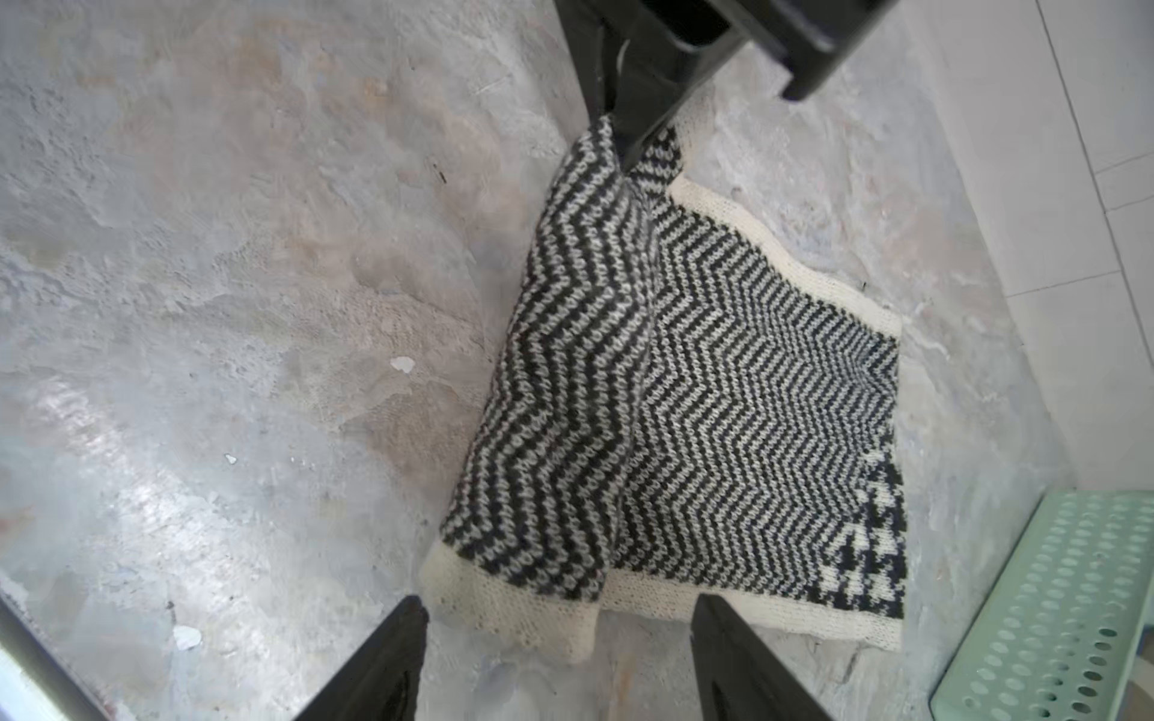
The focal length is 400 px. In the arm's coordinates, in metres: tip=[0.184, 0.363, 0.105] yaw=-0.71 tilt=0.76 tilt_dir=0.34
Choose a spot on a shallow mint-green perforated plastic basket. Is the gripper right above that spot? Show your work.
Shallow mint-green perforated plastic basket: pixel (1043, 659)
Where the gripper would land: (480, 529)
Offset right in the picture ≈ 0.414 m
Offset up in the picture ≈ -0.109 m
Picture right, in the arm's axes = (cos(yaw), sin(yaw)) = (cos(-0.71), sin(-0.71)) = (0.758, -0.652)
Picture up, in the arm's axes = (-sin(yaw), cos(yaw)) = (0.652, 0.758)
Move = offset right × picture right + offset up × picture up = 0.414 × (0.758, -0.652) + (-0.109) × (0.652, 0.758) = (0.243, -0.353) m
Target = tip + move = (0.184, 0.363) + (0.243, -0.353) = (0.427, 0.010) m
Length of the move = √(0.243² + (-0.353)²) = 0.429 m
Lined up (within 0.02 m)? 0.429 ≥ 0.02, so no
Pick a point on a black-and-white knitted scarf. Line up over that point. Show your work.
Black-and-white knitted scarf: pixel (679, 464)
Where the gripper would land: (480, 529)
Offset right in the picture ≈ 0.107 m
Offset up in the picture ≈ 0.025 m
Picture right, in the arm's axes = (cos(yaw), sin(yaw)) = (cos(-0.71), sin(-0.71)) = (0.758, -0.652)
Picture up, in the arm's axes = (-sin(yaw), cos(yaw)) = (0.652, 0.758)
Move = offset right × picture right + offset up × picture up = 0.107 × (0.758, -0.652) + 0.025 × (0.652, 0.758) = (0.097, -0.051) m
Target = tip + move = (0.184, 0.363) + (0.097, -0.051) = (0.281, 0.312) m
Length of the move = √(0.097² + (-0.051)²) = 0.110 m
Already lined up (within 0.02 m)? 0.110 ≥ 0.02, so no
